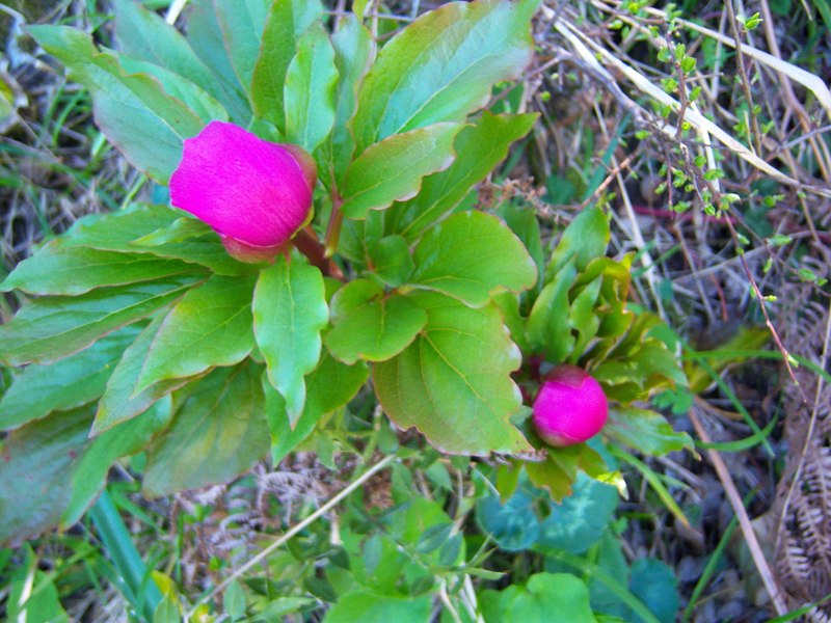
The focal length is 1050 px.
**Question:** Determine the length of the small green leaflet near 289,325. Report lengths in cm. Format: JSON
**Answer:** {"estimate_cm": 5.7}

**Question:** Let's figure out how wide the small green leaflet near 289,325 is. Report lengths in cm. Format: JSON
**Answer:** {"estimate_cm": 2.4}

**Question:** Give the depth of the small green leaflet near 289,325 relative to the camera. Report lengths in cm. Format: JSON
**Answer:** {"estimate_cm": 36.0}

